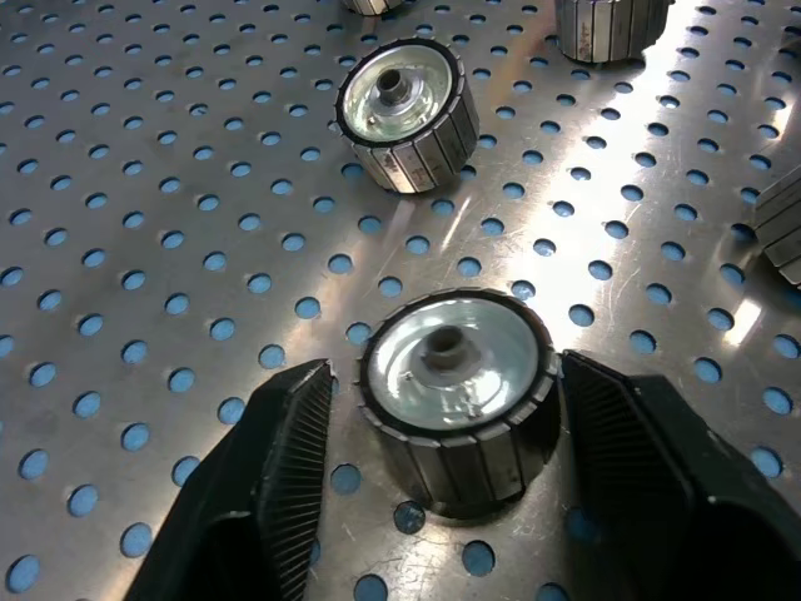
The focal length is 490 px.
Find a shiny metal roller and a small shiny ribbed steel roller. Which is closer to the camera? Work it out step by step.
Shiny metal roller: at (459, 368), depth ≈ 9.0 cm
Small shiny ribbed steel roller: at (598, 30), depth ≈ 15.5 cm
Comparison: 9.0 < 15.5
Closer: shiny metal roller
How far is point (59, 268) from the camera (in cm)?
13.3
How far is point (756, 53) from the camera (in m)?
0.171
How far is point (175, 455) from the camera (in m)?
0.106
